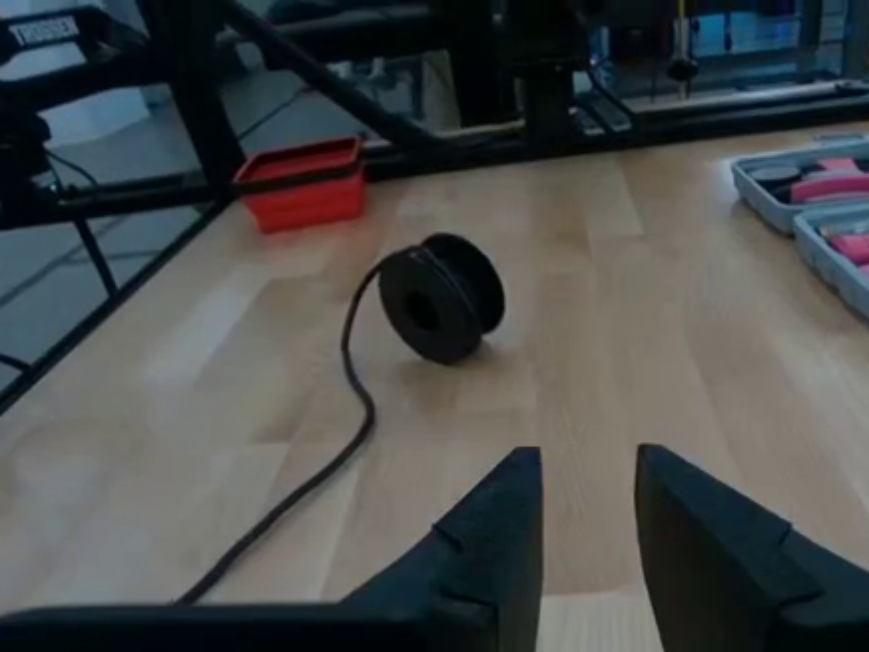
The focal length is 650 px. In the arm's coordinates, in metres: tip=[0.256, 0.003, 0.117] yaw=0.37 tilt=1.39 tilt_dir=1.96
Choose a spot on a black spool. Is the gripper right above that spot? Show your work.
Black spool: at (441, 300)
Where the gripper would land: below the image
Gap right in the image ≈ -0.068 m
Gap up in the image ≈ 0.236 m
Image right, in the arm's axes = (cos(yaw), sin(yaw)) = (cos(0.37), sin(0.37)) = (0.932, 0.362)
Image up, in the arm's axes = (-sin(yaw), cos(yaw)) = (-0.362, 0.932)
Move = gap right · image right + gap up · image up = -0.068 · (0.932, 0.362) + 0.236 · (-0.362, 0.932) = (-0.149, 0.195) m
Goal = tip + move = (0.256, 0.003) + (-0.149, 0.195) = (0.107, 0.198) m
Length of the move = √((-0.149)² + 0.195²) = 0.245 m
Lined up (within 0.02 m)? 0.245 ≥ 0.02, so no
